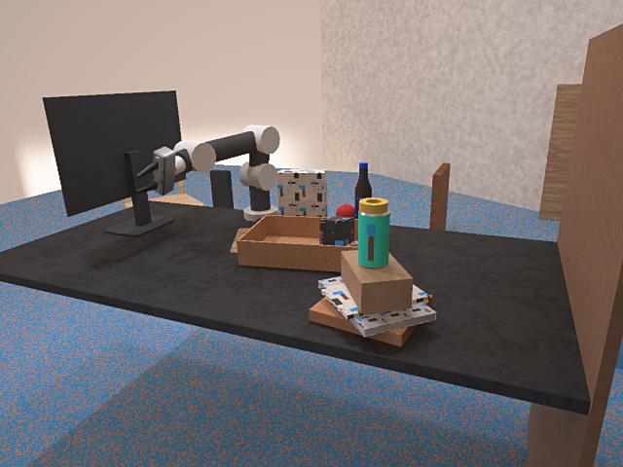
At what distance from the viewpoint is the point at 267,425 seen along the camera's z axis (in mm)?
1704

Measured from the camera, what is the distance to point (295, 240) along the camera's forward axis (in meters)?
1.495

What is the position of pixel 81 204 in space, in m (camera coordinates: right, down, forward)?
(-0.736, -0.092, 1.447)

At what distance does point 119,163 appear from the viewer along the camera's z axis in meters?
1.571

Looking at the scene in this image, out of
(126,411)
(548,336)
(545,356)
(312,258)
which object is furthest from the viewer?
(126,411)

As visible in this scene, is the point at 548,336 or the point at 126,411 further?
the point at 126,411

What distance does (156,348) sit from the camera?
7.268ft

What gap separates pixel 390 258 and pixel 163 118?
1.160m

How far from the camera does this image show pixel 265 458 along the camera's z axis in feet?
5.104

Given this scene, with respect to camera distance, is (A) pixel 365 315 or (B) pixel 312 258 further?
(B) pixel 312 258

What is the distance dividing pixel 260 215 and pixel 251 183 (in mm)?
124

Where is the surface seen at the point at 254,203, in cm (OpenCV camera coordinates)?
(-21.6, -11.3, 171.8)

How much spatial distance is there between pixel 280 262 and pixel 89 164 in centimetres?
72.0

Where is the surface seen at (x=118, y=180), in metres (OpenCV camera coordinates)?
(-0.673, -0.185, 1.575)

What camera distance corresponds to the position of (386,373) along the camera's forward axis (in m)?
1.986

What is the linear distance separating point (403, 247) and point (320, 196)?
0.331 metres

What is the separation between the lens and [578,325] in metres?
0.916

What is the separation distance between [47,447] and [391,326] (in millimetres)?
1453

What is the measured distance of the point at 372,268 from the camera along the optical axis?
3.138ft

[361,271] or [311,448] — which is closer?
[361,271]

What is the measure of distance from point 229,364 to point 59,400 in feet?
2.297

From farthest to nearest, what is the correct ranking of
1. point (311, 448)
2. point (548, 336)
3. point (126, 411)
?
point (126, 411) → point (311, 448) → point (548, 336)

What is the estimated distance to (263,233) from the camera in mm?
1503
